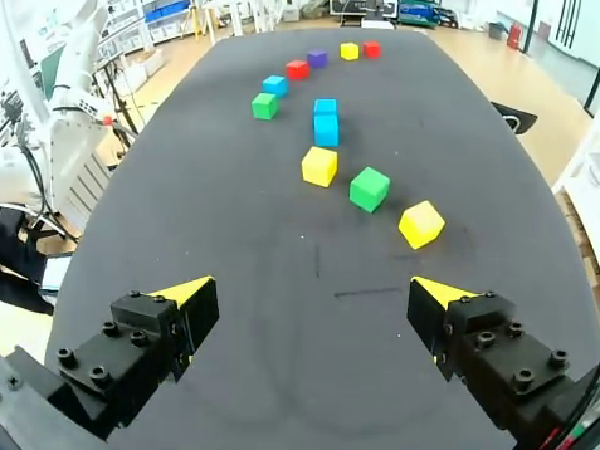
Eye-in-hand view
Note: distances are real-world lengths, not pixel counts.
1. What distance separates the spot at pixel column 520, row 73 from the spot at pixel column 205, row 145?
361.7 cm
2. is the spot at pixel column 170, row 1 nearer to camera compared to the spot at pixel column 253, row 323
Answer yes or no.
no
3. Can you tell if the spot at pixel column 462, row 35 is more than 150 cm away from the camera? Answer yes or no.
yes
4. The spot at pixel column 505, row 162 is how far from the camera?
29.3 cm
5. What's the distance from my viewpoint to the spot at pixel column 146, row 303?
7.2 cm
6. Compared with the spot at pixel column 205, row 145, is the spot at pixel column 520, row 73 farther from the camera? Answer yes or no.
yes
7. dist the spot at pixel column 505, row 162 to the spot at pixel column 253, row 323?
38.5 cm
